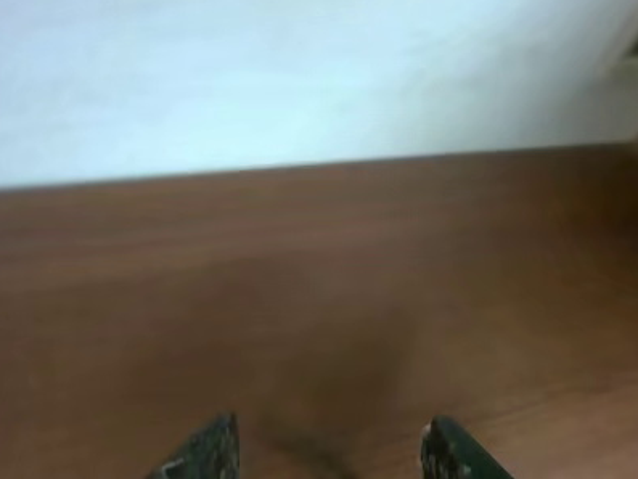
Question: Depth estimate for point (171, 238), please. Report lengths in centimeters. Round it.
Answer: 64 centimeters.

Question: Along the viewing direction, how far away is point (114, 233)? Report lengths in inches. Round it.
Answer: 25 inches.

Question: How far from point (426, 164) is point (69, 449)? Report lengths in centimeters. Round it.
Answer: 63 centimeters.

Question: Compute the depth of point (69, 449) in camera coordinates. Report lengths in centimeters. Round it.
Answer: 46 centimeters.

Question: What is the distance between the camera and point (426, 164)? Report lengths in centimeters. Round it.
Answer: 84 centimeters.

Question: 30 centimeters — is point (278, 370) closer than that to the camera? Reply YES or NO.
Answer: NO.

